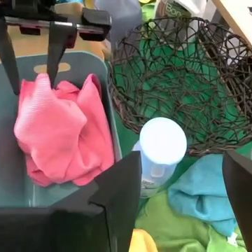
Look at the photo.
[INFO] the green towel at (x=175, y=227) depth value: 40.3 centimetres
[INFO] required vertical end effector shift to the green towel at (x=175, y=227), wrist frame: 25.3 centimetres down
